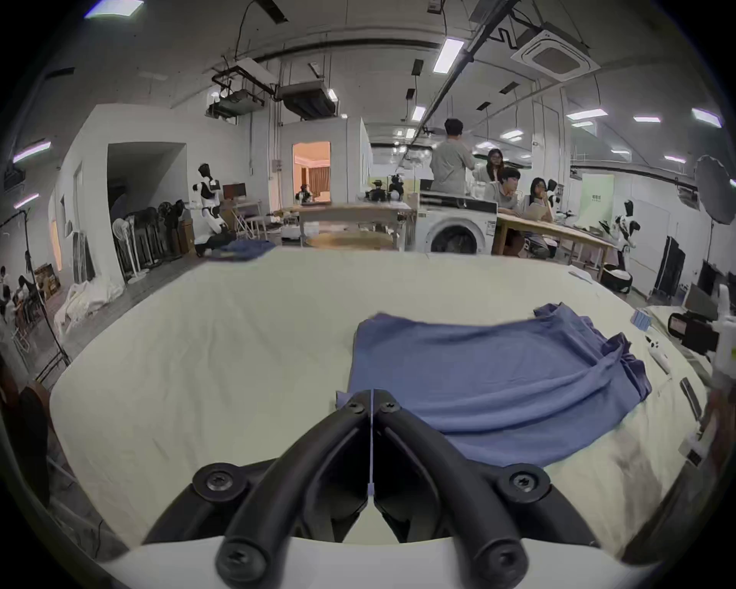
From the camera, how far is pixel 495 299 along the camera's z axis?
548mm

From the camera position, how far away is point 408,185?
6960 millimetres

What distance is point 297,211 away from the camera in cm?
140.8

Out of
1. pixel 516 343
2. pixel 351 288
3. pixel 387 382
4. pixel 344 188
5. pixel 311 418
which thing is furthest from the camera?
pixel 344 188

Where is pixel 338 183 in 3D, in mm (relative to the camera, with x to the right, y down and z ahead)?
(-847, -3165, 5621)

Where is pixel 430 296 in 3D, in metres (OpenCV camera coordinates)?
(0.163, 0.003, 0.560)

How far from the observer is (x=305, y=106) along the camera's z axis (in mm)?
3822

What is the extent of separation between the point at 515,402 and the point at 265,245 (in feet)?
3.491

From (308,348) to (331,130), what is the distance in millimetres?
6600

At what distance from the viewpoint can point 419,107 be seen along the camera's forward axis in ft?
15.356

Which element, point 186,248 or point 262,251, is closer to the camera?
point 262,251

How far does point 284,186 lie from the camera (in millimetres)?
5615

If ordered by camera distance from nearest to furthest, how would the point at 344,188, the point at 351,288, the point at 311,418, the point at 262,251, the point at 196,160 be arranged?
the point at 311,418 < the point at 351,288 < the point at 262,251 < the point at 196,160 < the point at 344,188

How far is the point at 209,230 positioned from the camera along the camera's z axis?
297.4 cm

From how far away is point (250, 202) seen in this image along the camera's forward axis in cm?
442.0

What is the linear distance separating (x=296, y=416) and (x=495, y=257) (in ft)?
3.518

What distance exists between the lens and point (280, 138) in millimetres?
4911

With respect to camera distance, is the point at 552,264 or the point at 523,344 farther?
the point at 552,264

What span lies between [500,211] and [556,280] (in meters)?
1.454

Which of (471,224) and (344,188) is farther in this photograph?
(344,188)

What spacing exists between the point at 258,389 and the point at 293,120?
7163 mm

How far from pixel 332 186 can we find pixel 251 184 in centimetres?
228.1

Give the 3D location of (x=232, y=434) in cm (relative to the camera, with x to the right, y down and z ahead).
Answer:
(-17.1, 17.5, 20.3)
